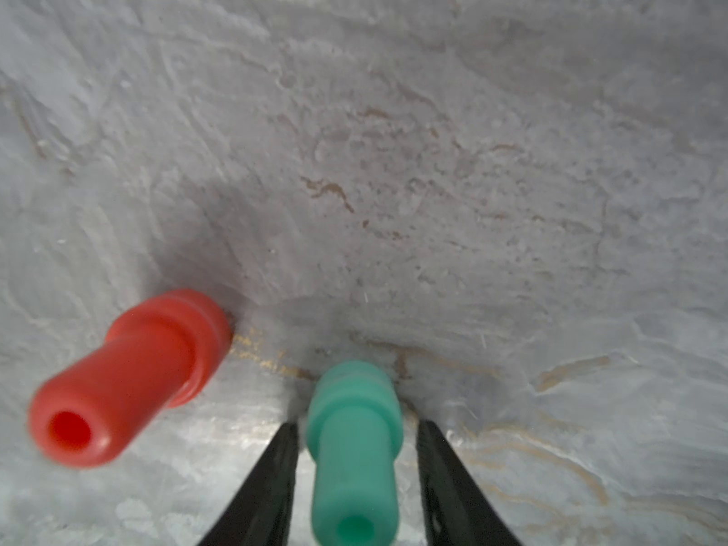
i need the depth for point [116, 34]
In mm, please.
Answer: 74 millimetres, roughly.
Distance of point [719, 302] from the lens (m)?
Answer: Maybe 0.09 metres.
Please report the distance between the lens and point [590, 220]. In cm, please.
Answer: I'd say 9 centimetres.
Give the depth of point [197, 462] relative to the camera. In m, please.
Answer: Depth: 0.10 metres.
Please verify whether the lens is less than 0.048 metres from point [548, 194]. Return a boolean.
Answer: False
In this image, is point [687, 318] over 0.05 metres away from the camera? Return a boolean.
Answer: True
